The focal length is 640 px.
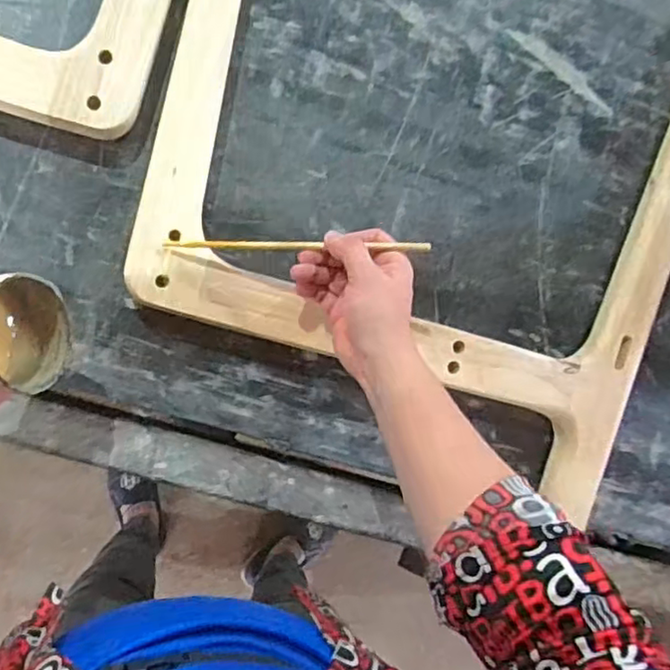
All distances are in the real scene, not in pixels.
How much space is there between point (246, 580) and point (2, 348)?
3.091ft

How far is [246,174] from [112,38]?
0.155m

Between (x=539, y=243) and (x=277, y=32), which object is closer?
(x=277, y=32)

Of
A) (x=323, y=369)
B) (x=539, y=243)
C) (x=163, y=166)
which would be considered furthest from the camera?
(x=539, y=243)

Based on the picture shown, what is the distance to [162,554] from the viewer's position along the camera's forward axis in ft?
3.958

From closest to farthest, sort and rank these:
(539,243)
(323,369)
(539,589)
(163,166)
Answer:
(539,589), (163,166), (323,369), (539,243)

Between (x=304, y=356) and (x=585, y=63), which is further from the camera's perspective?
(x=585, y=63)

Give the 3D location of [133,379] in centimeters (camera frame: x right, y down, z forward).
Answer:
(-17.8, 4.0, 53.6)

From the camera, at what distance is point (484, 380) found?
0.598 metres

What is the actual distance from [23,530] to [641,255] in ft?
3.591

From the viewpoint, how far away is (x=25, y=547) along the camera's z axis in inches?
44.28

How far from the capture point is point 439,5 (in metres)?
0.631

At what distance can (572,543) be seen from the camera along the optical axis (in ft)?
1.245

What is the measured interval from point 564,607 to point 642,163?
482 millimetres

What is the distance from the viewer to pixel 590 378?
62.5cm

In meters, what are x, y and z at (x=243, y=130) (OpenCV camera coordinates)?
(-0.086, -0.182, 0.577)

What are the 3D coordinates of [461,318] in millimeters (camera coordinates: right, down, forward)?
(114, -13, 632)

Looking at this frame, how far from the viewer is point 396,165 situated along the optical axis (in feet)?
2.026

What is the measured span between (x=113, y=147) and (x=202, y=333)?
0.583 feet

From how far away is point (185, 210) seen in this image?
53.2 cm

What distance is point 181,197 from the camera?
1.743 ft

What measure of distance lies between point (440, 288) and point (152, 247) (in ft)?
0.894
